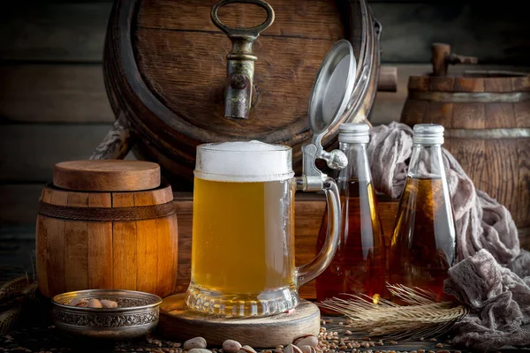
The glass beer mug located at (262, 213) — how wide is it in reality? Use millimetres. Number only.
133
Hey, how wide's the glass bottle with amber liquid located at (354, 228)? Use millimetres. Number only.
57
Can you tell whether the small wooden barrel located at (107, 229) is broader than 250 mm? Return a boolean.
False
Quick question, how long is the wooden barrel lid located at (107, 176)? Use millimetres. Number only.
96
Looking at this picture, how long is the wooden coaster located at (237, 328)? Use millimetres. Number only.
139
